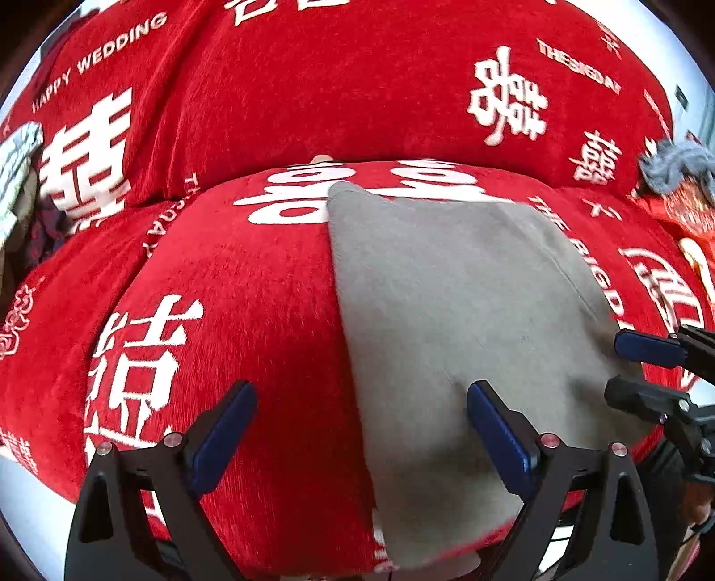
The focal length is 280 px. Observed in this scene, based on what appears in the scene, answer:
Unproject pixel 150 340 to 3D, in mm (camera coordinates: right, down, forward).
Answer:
(-183, 31, 189)

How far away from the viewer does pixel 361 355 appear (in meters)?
0.143

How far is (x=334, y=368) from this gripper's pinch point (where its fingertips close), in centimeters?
5.1

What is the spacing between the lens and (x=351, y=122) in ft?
1.197

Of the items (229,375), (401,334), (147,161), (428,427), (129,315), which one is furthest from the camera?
(147,161)

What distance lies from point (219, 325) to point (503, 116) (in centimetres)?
53.1

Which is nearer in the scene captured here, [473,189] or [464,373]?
[464,373]

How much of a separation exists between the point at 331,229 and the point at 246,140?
30.0 cm

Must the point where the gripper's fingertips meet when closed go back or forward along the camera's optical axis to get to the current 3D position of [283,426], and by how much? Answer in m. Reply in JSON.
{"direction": "forward", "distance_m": 0.026}

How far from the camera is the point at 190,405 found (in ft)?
0.527

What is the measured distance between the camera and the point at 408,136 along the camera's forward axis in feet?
1.283

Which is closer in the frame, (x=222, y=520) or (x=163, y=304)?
(x=222, y=520)

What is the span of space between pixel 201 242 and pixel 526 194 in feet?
1.588

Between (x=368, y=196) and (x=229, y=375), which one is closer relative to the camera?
(x=229, y=375)

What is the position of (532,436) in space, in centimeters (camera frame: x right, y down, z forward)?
(5.5, 4.2, 6.9)

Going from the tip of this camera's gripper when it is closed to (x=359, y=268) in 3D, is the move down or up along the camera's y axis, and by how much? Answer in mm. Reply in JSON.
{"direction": "up", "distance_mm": 59}

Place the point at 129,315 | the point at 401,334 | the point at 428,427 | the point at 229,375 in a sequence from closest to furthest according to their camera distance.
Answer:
the point at 428,427
the point at 401,334
the point at 229,375
the point at 129,315

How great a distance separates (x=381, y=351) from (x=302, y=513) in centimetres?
11.2

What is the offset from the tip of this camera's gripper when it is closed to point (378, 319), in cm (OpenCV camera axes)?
(1.0, -2.7, 2.1)

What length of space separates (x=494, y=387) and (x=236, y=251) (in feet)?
0.833

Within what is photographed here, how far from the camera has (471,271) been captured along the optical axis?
172 mm

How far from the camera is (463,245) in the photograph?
19.3 centimetres

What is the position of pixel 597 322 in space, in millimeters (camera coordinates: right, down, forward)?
(167, 12, 140)

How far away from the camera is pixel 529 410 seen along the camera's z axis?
11.4 cm

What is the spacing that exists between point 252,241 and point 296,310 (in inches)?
4.40

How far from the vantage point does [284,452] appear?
0.484ft

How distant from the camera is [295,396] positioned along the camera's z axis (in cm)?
16.7
